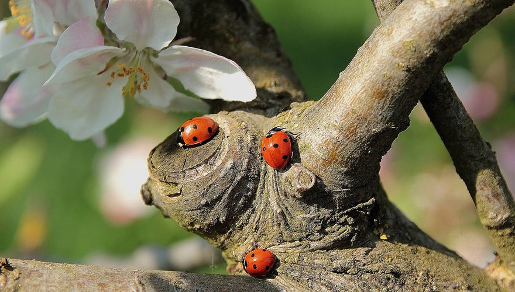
**Question:** Need the farther of the blurred pink blossom near column 124, row 181 and the knot in wood near column 299, row 180 from the camera. Format: JSON
**Answer:** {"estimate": "blurred pink blossom"}

